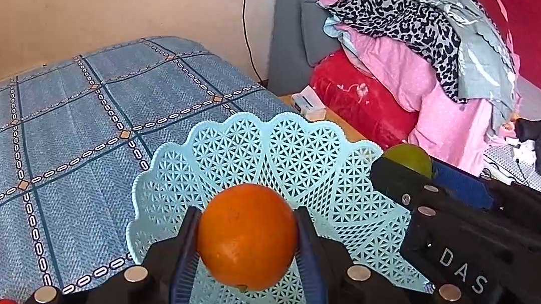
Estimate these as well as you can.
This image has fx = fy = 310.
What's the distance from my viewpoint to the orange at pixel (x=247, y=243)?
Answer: roughly 9.5cm
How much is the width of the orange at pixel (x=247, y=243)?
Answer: roughly 3.5cm
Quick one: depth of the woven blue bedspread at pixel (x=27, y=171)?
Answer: roughly 26.4cm
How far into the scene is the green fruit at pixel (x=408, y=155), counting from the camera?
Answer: roughly 15.3cm
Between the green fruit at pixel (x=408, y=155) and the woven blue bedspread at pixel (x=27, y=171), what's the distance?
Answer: roughly 33.8cm
